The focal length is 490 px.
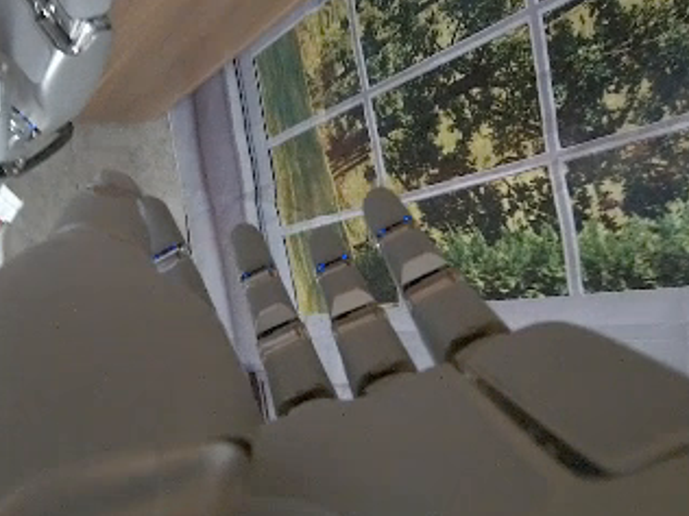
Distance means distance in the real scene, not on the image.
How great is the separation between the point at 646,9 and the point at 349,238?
0.38 m

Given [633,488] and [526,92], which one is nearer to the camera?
[633,488]

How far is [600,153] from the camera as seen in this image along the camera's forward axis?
20.13 inches

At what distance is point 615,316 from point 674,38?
0.23m

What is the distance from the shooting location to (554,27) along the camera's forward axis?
20.45 inches

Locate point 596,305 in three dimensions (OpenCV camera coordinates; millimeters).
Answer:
(241, 46, 534)

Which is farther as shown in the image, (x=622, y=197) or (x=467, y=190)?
(x=467, y=190)

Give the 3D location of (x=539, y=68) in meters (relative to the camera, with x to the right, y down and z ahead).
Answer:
(0.184, -0.169, 0.533)

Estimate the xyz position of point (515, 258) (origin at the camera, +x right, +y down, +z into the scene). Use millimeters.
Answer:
(178, 2, 573)

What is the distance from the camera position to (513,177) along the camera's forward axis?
0.56 metres

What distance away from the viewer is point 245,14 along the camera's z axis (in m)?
0.68

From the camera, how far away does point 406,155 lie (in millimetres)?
635

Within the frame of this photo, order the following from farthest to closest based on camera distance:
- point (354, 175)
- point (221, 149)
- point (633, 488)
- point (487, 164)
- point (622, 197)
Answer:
point (221, 149), point (354, 175), point (487, 164), point (622, 197), point (633, 488)

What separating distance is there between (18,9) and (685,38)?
496 mm

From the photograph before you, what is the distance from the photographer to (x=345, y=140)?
68.8cm

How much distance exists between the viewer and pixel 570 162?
528 mm

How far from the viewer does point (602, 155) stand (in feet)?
1.68

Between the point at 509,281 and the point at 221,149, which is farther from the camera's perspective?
the point at 221,149

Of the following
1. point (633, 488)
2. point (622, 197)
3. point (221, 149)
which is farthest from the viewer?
point (221, 149)

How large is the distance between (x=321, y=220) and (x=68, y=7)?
543 mm

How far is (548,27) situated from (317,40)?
299 millimetres

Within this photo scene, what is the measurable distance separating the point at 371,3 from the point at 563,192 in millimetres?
310

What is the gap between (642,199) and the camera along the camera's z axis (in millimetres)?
499
